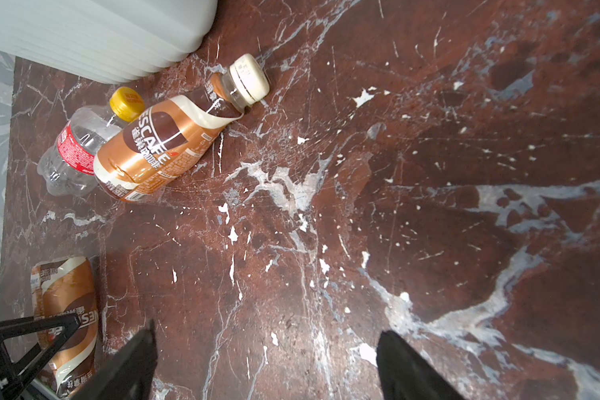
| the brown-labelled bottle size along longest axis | 16.2 centimetres |
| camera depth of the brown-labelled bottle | 21.5 centimetres |
